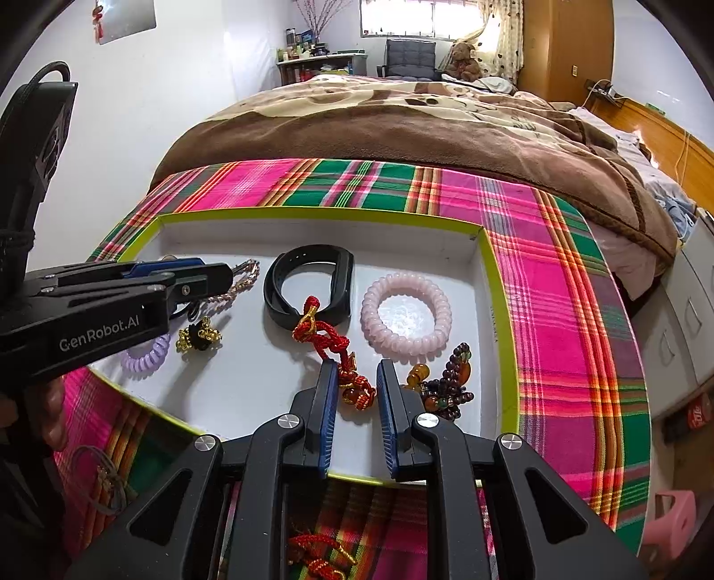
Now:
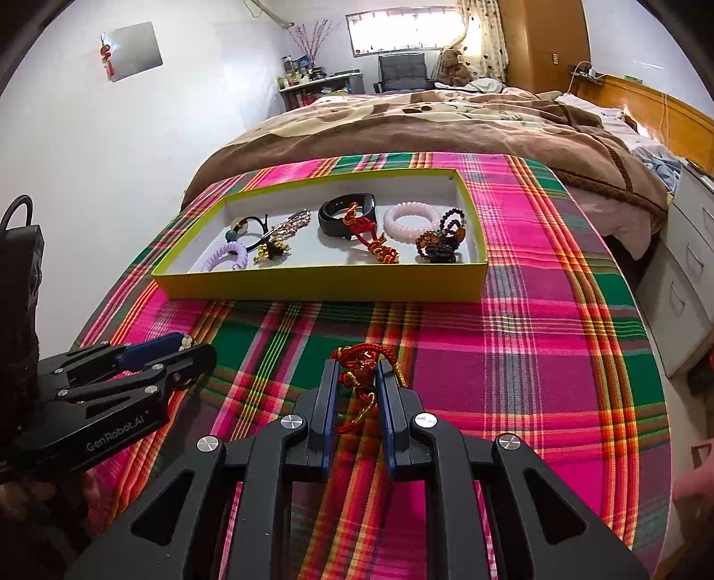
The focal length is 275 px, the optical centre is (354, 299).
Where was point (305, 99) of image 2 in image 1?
[303, 75]
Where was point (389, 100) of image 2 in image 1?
[392, 87]
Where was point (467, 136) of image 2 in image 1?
[477, 142]
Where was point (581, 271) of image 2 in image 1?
[610, 415]
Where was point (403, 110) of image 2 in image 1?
[405, 100]
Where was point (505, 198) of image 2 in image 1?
[536, 271]
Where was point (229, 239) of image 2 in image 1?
hidden
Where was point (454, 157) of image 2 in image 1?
[470, 183]
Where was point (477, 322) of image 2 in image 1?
hidden
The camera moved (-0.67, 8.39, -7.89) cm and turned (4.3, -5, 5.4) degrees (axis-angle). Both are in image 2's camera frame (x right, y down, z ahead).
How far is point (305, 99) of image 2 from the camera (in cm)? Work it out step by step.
Same point in image 1: (303, 75)
Lens distortion: too large to triangulate
Depth ≈ 216.7 cm
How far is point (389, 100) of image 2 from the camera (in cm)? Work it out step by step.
Same point in image 1: (392, 87)
Lens distortion: too large to triangulate
Depth ≈ 109.4 cm
